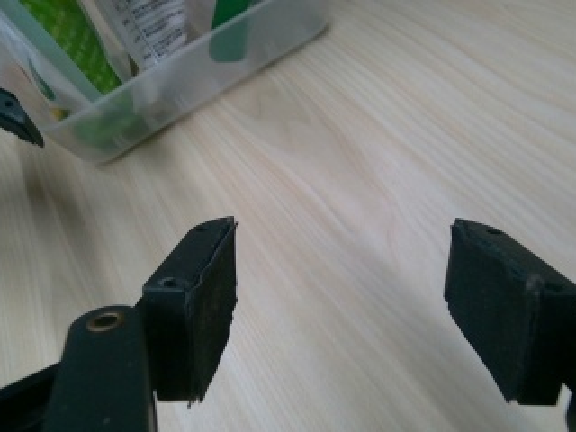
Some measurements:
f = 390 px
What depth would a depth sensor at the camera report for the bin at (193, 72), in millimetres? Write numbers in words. Two hundred sixty-one millimetres
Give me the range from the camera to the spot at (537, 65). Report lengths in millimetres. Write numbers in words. Two hundred twenty-eight millimetres
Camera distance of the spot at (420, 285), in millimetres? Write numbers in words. One hundred eighty-six millimetres
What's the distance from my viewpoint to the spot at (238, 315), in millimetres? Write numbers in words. Two hundred five millimetres
